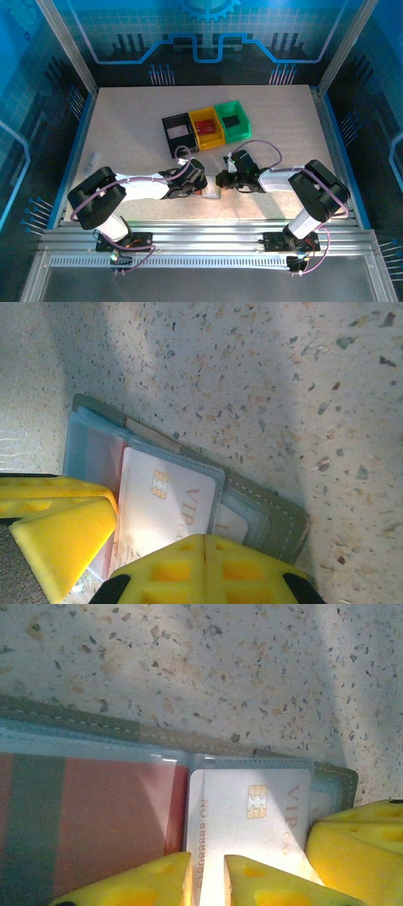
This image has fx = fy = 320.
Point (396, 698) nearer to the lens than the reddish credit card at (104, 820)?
No.
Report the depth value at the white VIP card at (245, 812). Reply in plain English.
The z-distance from the camera to the white VIP card at (245, 812) is 10.2 centimeters.
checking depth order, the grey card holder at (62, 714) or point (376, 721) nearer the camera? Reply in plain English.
Between the grey card holder at (62, 714) and point (376, 721), the one closer to the camera is the grey card holder at (62, 714).
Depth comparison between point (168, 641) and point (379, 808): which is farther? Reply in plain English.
Seen from the camera, of point (168, 641) and point (379, 808) the further one is point (379, 808).
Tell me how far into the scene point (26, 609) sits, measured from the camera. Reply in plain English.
Point (26, 609) appears at a camera distance of 8.1 centimeters.
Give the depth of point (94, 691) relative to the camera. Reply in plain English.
In camera coordinates, point (94, 691) has a depth of 9.0 centimeters.
